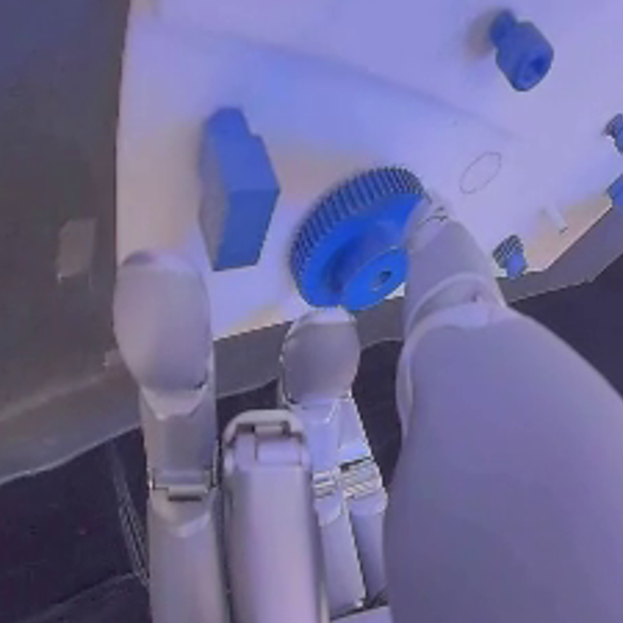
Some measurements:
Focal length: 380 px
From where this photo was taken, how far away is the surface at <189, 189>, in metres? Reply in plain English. The surface at <189, 189> sits 0.105 m from the camera.
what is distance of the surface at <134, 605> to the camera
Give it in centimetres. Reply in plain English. In this image, the depth of the surface at <134, 605> is roughly 55.7 cm.
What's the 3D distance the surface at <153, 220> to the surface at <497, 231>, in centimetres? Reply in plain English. Measured point to point, the surface at <153, 220> and the surface at <497, 231> are 19.5 cm apart.
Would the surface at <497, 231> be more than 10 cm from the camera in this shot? yep
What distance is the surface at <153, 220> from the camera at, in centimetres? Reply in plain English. Looking through the camera, the surface at <153, 220> is about 10.7 cm away.
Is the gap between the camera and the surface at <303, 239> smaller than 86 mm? nope
